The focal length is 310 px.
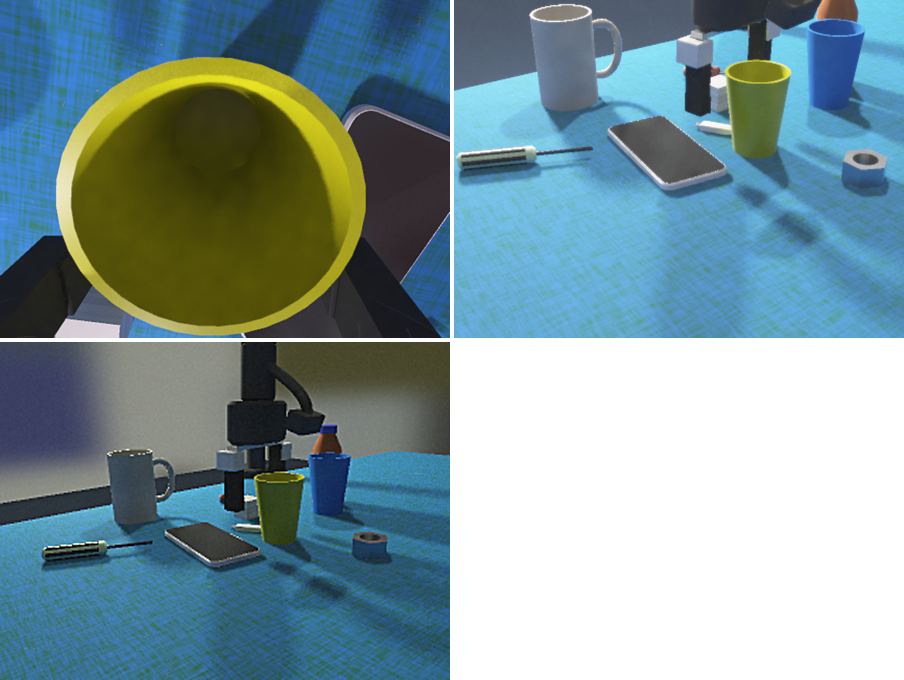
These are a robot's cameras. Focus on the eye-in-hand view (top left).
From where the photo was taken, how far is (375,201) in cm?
15.1

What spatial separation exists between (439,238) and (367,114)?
0.291 ft

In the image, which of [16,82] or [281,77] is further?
[16,82]

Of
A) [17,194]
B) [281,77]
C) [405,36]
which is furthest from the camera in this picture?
[17,194]

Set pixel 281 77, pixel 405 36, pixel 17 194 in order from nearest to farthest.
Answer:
pixel 281 77 < pixel 405 36 < pixel 17 194

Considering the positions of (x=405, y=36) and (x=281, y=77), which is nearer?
(x=281, y=77)

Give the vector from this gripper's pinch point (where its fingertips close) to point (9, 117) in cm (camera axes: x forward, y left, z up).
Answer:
(2.5, 9.3, 5.9)

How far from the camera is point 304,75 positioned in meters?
0.138

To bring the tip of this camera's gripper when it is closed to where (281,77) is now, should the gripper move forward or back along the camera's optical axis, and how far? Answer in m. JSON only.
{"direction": "back", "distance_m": 0.062}

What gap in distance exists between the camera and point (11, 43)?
5.23 inches

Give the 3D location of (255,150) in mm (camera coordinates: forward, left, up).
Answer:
(146, -14, 9)

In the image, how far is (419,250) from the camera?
161 millimetres

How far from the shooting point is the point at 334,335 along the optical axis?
0.591 feet

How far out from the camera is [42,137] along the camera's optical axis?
147mm

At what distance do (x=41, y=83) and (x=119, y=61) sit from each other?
37 millimetres

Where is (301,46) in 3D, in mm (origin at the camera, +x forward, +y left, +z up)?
(134, -34, 54)

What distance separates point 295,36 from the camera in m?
0.133

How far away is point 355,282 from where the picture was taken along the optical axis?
89 millimetres

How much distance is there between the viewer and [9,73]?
0.450 ft

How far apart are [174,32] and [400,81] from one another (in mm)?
104

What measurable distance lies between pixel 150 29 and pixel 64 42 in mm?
38

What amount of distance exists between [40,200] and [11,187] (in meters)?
0.016

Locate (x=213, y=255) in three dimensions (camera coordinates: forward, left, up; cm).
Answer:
(9.8, 0.4, -2.8)

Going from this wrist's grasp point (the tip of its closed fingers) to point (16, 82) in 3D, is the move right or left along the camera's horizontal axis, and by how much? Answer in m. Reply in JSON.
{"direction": "left", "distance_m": 0.086}

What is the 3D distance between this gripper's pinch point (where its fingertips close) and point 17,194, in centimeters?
10.8

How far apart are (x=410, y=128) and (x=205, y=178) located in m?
0.096

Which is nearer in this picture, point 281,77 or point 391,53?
point 281,77
